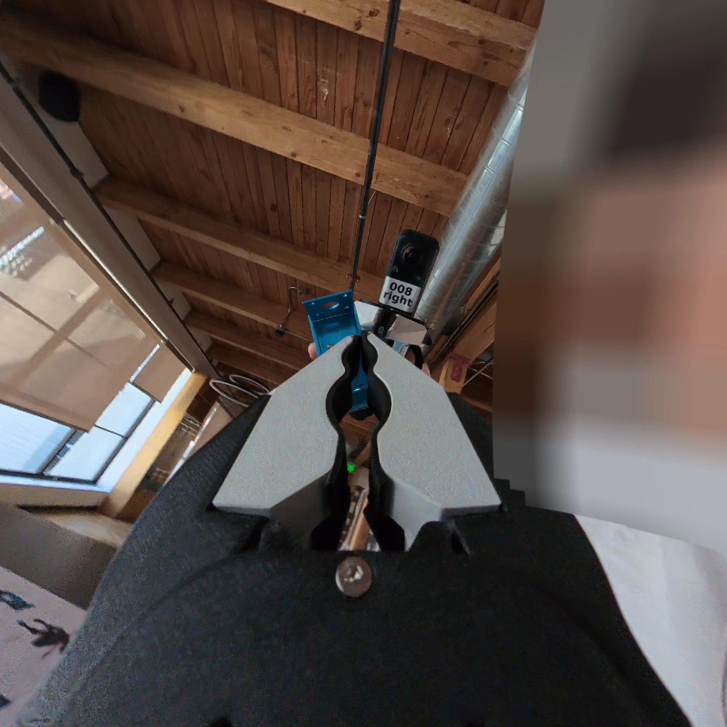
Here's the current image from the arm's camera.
In camera coordinates, the surface at 131,312 has a depth of 14ft.
A straight line from the surface at 89,192 to the surface at 462,296 would be 11ft long.
The distance between the lens and the surface at 173,328 is 16ft.
Along the camera's viewing axis, the surface at 90,181 is 10ft out.
The scene depth at the surface at 89,192 is 9ft.
